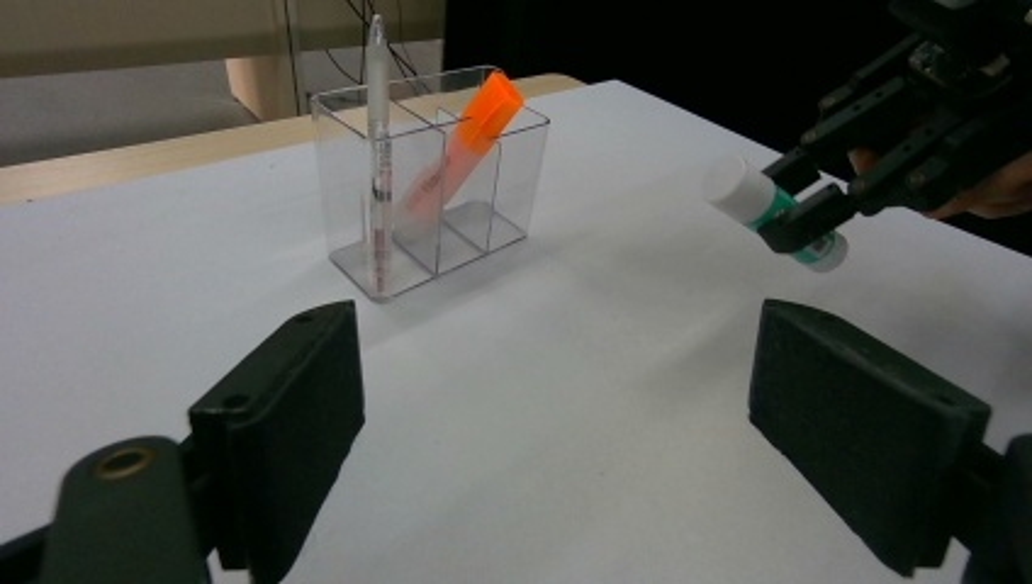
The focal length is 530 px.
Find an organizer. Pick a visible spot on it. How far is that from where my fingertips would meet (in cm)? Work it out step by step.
Where the fingertips would meet: at (560, 327), depth ≈ 11.4 cm
Organizer: at (495, 193), depth ≈ 32.1 cm
Forward = object depth - fingertip depth = 32.1 - 11.4 = 20.7 cm
Right of the fingertips ≈ -2.2 cm
Down from the fingertips ≈ -6.7 cm
Distance = √(forward² + right² + down²) = √(20.7² + (-2.2)² + (-6.7)²) = 21.9 cm
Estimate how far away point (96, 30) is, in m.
1.290
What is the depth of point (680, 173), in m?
0.497
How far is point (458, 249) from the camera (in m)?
0.327
